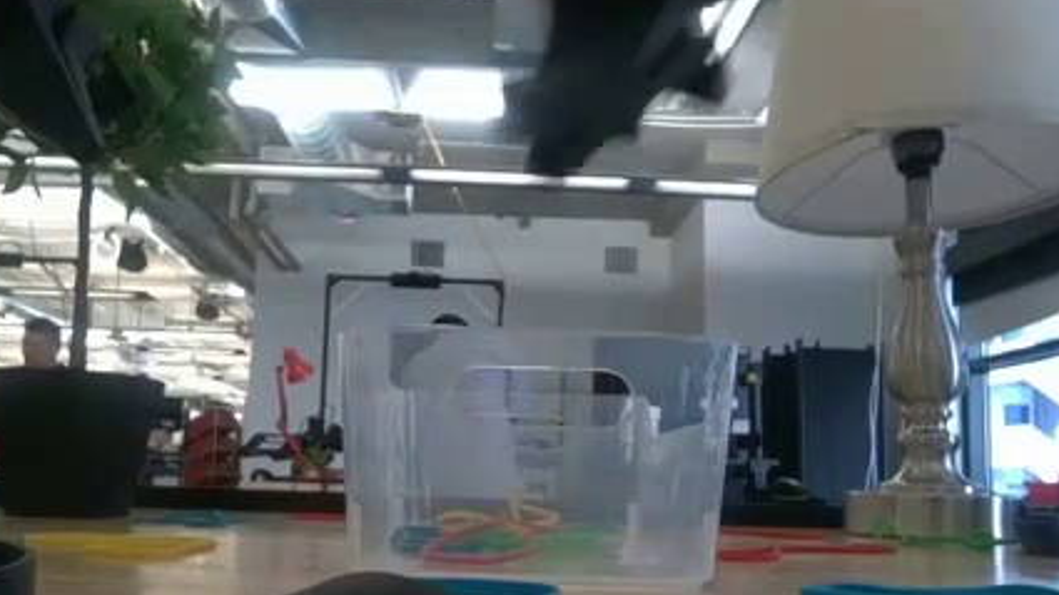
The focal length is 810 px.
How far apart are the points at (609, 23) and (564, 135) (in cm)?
4.0
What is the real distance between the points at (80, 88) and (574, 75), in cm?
19.9
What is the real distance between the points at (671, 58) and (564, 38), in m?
0.041
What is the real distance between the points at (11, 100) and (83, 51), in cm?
5.4
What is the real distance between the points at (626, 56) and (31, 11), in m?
0.222
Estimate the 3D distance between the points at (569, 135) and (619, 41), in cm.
3.4
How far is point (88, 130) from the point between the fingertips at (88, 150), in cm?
0.8
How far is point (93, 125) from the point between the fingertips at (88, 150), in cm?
1.1
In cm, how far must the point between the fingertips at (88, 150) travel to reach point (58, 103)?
1.9
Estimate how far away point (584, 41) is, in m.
0.284
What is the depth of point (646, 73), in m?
0.295
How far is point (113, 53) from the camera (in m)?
0.386
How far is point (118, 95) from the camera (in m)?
0.414
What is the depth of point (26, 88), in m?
0.307
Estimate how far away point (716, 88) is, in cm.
34.3
